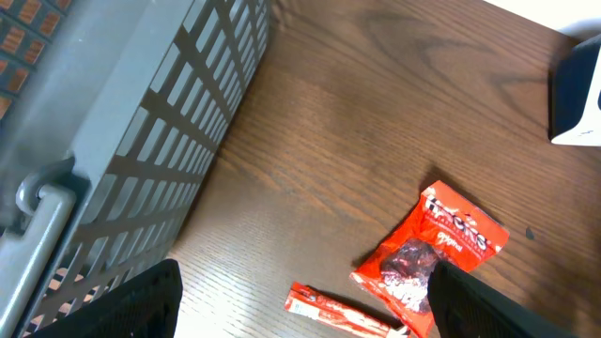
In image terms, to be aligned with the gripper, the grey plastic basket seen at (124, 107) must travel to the right.
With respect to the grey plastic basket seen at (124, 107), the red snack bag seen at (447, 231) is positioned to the right in the frame.
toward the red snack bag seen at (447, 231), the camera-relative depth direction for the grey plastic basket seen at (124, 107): farther
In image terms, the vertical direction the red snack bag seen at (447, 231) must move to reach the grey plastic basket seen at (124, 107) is up.
